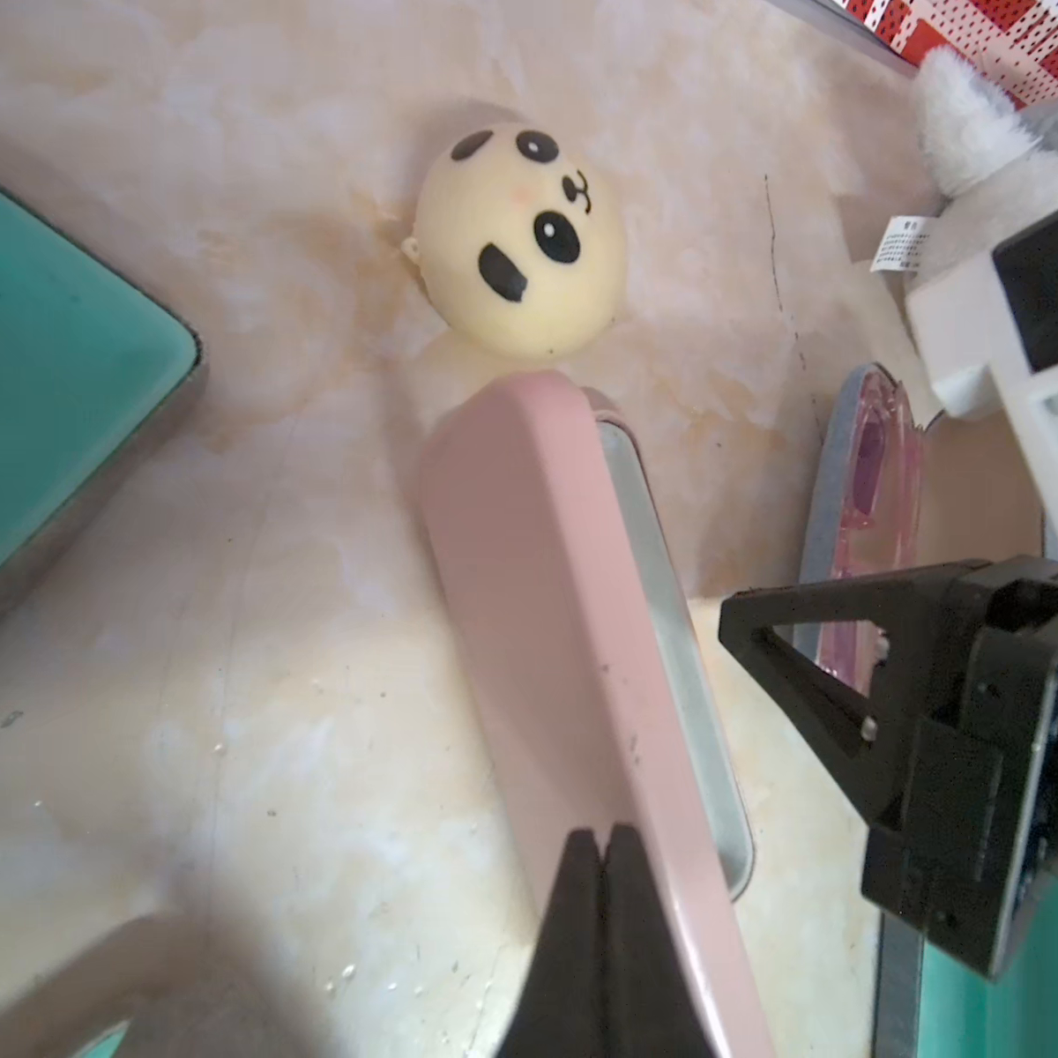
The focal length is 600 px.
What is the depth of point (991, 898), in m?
0.115
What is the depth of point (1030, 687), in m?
0.111
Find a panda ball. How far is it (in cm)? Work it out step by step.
Pixel: (516, 244)
Edge pixels: (421, 192), (624, 293)
Size in the image = √((624 - 421)² + (293 - 192)²) = 227 px
Real size ≈ 6.6 cm
Depth = focal length · real size / size in the image = 600 · 6.6 / 227 = 17.4 cm
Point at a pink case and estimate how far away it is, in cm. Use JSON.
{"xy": [622, 769], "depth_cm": 11.4}
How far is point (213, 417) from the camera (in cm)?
15.8
